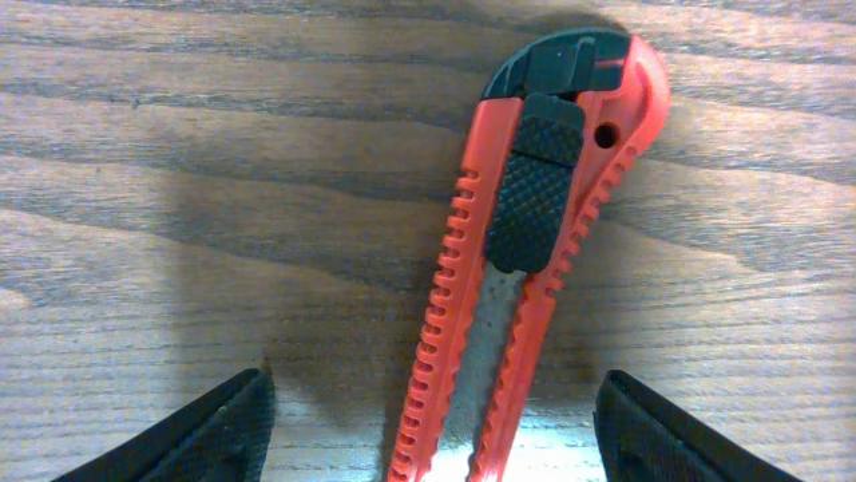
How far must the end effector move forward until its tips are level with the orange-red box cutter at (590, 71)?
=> 0.02 m
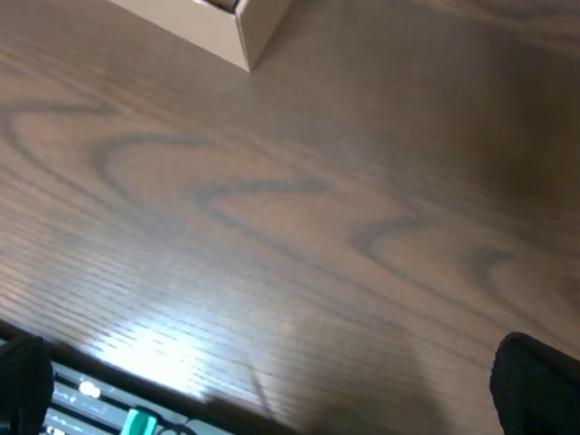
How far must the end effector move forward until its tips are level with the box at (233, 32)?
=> 0.28 m
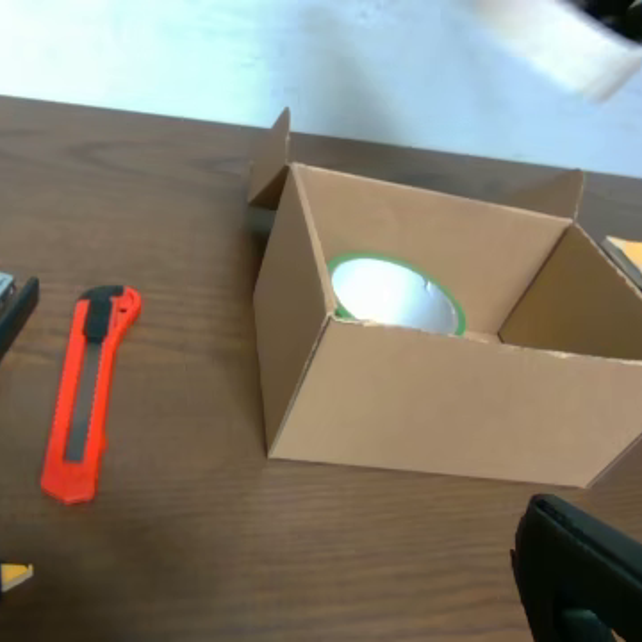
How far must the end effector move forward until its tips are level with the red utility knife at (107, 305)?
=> 0.24 m
